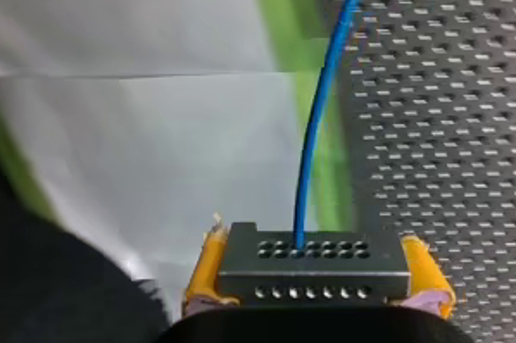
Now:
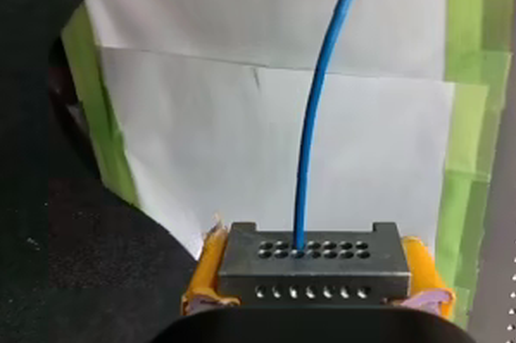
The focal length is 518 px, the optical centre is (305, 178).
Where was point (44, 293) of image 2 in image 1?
out of view
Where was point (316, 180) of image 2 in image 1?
[200, 179]
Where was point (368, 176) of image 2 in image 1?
[242, 170]
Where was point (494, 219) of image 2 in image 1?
[355, 197]
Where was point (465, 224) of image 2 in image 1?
[332, 205]
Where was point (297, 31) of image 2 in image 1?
[146, 41]
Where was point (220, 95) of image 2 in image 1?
[97, 110]
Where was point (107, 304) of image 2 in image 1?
[27, 320]
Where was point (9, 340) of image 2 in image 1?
out of view
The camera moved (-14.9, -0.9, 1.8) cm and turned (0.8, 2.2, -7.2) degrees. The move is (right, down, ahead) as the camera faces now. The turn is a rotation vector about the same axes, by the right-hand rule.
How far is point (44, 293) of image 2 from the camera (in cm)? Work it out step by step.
Match in image 1: out of view, so can't triangulate
Depth ≈ 54.1 cm
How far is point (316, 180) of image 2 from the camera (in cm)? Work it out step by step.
Match in image 1: (200, 179)
Lens distortion: small
Without the rotation = (200, 179) rotated by (-0.8, -2.2, 7.2) degrees = (179, 172)
Disparity in x = 179 - 316 = -137 px
Pixels from centre = 179 - 305 = -126 px
Depth = (focal length * move right - pixels from centre * move ahead) / disparity = (518 * (-14.9) - (-126) * 1.8) / (-137) = (-7718.2 - (-226.8)) / (-137) = -7491.4 / (-137) = 54.7 cm
